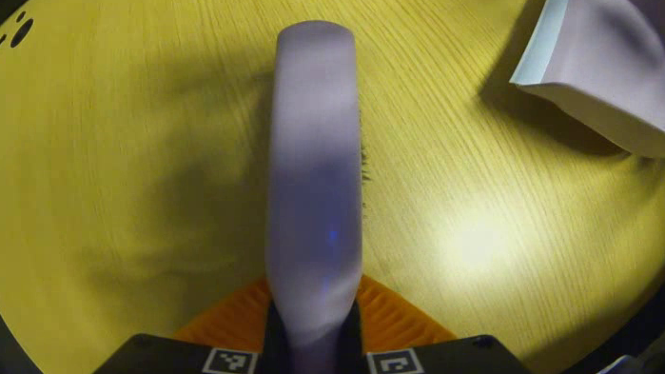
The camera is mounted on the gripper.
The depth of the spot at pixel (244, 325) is 8.9 cm.
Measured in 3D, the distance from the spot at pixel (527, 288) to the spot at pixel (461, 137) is 13.7 cm.
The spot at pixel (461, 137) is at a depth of 17.9 cm.
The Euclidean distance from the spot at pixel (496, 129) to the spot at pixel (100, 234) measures 29.7 cm.
